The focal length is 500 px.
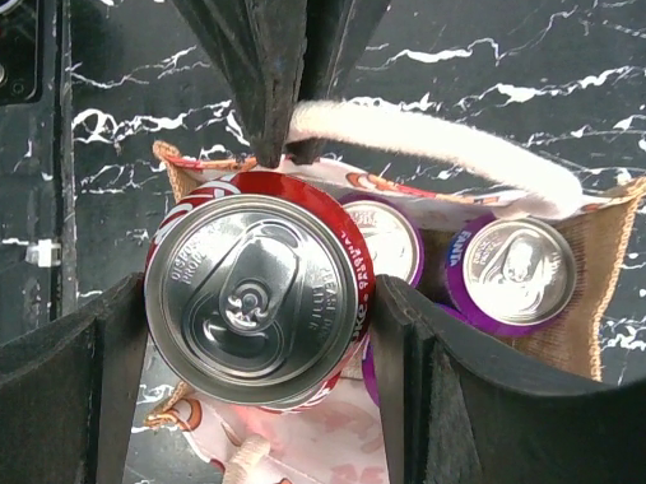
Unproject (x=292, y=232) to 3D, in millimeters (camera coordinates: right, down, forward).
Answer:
(-8, -2, 126)

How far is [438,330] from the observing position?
10.1 centimetres

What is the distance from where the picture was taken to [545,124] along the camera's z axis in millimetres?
378

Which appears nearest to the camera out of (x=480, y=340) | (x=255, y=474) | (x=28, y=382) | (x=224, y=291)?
(x=28, y=382)

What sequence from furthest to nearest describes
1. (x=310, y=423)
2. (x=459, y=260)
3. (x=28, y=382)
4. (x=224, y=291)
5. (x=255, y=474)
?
(x=310, y=423)
(x=459, y=260)
(x=255, y=474)
(x=224, y=291)
(x=28, y=382)

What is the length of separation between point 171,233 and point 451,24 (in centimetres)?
33.6

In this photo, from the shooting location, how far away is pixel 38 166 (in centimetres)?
37.8

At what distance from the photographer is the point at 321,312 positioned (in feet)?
0.42

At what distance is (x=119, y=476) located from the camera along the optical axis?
0.373 ft

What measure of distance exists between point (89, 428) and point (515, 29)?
40.1 centimetres

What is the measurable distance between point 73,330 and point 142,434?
30.3 cm

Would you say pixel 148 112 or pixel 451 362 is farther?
pixel 148 112

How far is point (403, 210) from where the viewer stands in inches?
10.23

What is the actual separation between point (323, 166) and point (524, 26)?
250mm

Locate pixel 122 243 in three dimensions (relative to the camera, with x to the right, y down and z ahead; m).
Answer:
(-0.151, 0.001, 0.369)

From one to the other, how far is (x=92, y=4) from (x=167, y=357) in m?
0.37

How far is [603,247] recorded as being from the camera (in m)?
0.23

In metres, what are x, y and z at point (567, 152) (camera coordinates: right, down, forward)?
(0.180, -0.066, 0.376)

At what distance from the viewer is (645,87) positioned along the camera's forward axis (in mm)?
381

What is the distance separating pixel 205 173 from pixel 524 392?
0.625 ft

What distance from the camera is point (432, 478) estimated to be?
3.85 inches

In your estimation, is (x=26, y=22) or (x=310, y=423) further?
(x=26, y=22)
